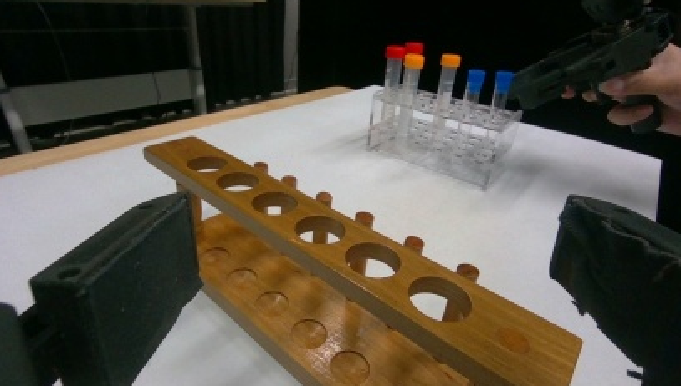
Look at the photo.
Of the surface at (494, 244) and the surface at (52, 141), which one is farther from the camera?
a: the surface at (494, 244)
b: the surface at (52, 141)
b
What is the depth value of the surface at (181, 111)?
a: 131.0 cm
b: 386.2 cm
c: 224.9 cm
c
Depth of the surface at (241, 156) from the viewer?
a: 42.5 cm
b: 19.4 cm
a
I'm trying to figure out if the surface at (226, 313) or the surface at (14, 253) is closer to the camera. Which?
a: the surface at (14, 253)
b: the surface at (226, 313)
b
